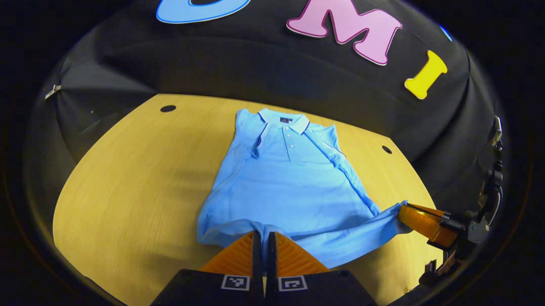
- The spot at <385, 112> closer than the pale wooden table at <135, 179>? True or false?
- false
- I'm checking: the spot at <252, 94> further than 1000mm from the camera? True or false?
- false
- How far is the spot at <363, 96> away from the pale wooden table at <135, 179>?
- 70.3cm
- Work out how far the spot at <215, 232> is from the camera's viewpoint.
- 13.1cm
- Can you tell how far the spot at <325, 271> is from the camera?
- 6.9cm
